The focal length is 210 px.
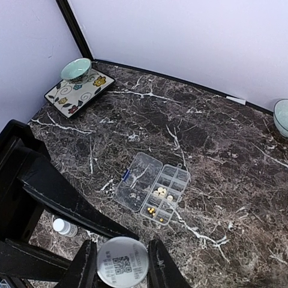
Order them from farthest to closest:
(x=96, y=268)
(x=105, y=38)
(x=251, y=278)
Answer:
(x=105, y=38), (x=251, y=278), (x=96, y=268)

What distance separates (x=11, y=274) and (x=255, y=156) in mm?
504

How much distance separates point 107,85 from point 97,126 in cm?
16.0

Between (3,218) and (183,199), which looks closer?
(3,218)

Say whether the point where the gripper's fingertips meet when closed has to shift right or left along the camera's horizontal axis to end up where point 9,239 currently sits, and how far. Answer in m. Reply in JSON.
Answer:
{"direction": "left", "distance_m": 0.055}

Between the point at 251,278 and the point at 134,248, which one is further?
the point at 251,278

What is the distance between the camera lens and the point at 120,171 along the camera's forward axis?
0.492 metres

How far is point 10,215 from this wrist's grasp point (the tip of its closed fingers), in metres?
0.066

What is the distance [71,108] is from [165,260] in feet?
2.078

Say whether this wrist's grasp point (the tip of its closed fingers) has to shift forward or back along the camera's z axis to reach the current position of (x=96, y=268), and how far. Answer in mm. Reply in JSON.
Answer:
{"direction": "back", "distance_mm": 21}

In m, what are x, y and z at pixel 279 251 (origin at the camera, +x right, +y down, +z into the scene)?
(0.284, 0.216, 0.322)

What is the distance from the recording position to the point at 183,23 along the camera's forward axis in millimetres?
481

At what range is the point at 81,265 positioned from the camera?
0.069 metres

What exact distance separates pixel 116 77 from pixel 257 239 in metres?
0.639

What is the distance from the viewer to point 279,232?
34.4cm

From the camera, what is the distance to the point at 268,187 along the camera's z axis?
402 millimetres

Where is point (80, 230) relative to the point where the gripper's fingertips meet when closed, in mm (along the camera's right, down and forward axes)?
(-130, 145, 330)

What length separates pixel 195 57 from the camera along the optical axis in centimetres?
55.6

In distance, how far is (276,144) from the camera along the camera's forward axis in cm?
45.1

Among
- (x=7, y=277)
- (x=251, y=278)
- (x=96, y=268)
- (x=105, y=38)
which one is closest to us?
(x=96, y=268)

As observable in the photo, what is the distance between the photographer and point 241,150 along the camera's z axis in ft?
1.523

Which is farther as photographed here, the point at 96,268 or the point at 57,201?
the point at 57,201

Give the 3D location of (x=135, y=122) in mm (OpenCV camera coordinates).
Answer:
(-22, -61, 568)

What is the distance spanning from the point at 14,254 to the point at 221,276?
0.386 m

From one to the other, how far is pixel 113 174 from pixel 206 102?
32.3 centimetres

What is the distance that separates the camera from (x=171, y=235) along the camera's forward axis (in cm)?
39.0

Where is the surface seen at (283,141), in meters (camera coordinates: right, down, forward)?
(0.363, -0.007, 0.452)
